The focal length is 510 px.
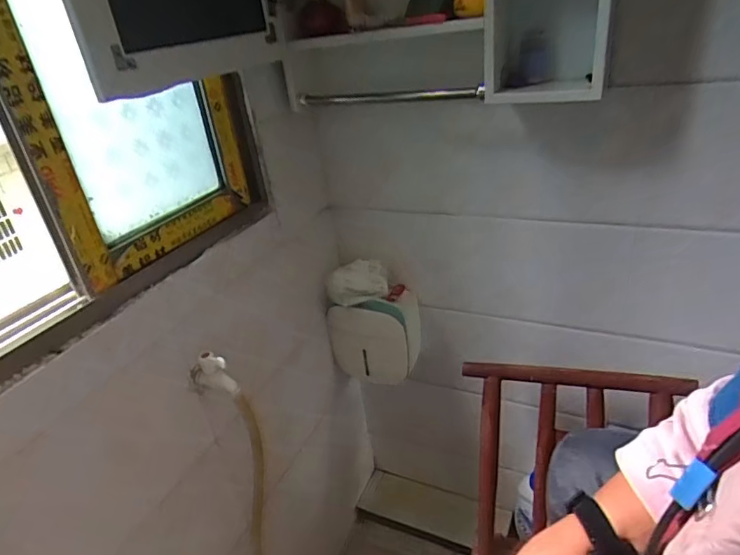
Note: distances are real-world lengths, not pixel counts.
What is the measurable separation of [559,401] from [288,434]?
2.010 ft

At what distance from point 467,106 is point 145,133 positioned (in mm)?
475

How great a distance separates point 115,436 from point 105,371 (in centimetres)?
9.5

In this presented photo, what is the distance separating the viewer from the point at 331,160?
1.038 meters

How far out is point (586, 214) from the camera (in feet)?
2.881

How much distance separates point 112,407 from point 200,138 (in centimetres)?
42.5

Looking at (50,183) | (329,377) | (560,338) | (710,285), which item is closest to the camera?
(50,183)

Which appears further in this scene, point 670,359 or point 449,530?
point 449,530

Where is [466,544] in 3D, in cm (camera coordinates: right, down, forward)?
(26.0, 71.9, 136.2)

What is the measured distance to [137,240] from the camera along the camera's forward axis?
0.720 meters

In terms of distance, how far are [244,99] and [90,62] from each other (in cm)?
28.3

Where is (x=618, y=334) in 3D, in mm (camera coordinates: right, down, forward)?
(476, 109, 969)

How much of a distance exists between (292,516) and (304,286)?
561 millimetres

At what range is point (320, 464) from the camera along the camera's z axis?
125.3cm

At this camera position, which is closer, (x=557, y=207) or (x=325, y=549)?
(x=557, y=207)

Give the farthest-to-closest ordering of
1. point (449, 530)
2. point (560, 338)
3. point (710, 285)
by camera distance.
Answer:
1. point (449, 530)
2. point (560, 338)
3. point (710, 285)

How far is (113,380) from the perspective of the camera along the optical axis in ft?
2.267

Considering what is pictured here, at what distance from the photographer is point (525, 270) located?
995 millimetres

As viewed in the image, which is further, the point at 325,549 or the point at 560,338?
the point at 325,549

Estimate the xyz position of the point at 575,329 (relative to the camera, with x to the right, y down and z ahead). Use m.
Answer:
(0.409, 0.102, 1.004)

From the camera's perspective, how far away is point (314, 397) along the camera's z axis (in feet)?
3.850

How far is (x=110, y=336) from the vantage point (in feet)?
2.217

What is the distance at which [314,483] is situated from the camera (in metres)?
1.246
